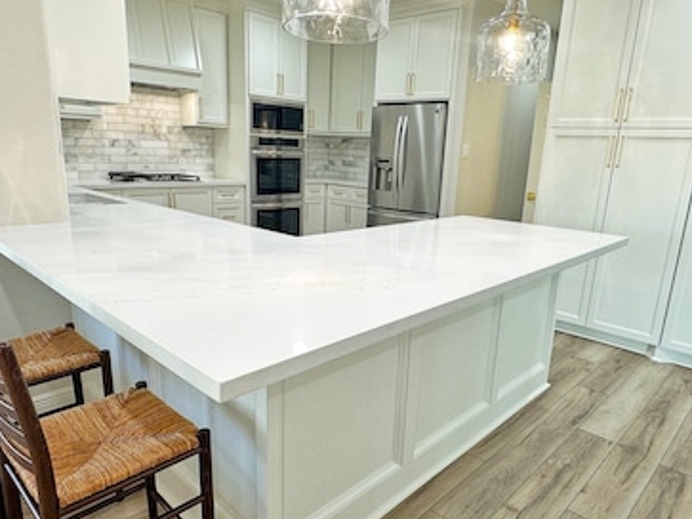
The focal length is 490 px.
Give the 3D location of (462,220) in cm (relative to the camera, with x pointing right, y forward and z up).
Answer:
(62, 260, 20)

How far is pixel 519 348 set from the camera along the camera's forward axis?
2.22 meters

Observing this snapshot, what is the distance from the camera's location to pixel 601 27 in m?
2.98

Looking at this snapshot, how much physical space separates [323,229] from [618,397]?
3.54 metres

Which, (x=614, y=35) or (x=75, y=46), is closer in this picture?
(x=75, y=46)

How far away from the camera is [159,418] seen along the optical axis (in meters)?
1.20

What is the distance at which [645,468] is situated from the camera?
1931 millimetres

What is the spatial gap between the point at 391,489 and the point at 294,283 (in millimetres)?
854

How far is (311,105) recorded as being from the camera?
5321mm

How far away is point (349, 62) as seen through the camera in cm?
520

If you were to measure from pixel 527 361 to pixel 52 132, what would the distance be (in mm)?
2321

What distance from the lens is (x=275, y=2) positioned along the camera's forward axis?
4.63 m

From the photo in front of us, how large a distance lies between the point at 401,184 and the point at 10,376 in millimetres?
3959

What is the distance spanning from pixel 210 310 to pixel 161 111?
4.06 metres

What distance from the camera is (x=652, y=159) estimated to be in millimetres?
2875

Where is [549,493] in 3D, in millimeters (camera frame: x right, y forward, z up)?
(761, 1773, -873)

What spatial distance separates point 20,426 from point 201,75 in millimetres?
4111

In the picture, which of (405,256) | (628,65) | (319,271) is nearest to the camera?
(319,271)

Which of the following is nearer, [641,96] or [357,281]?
[357,281]

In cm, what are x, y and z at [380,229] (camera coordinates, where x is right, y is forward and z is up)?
(15, 217, 13)

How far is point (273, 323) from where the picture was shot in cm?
100

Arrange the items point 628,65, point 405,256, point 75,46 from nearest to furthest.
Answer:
point 405,256
point 75,46
point 628,65

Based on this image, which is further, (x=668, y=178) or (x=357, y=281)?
(x=668, y=178)
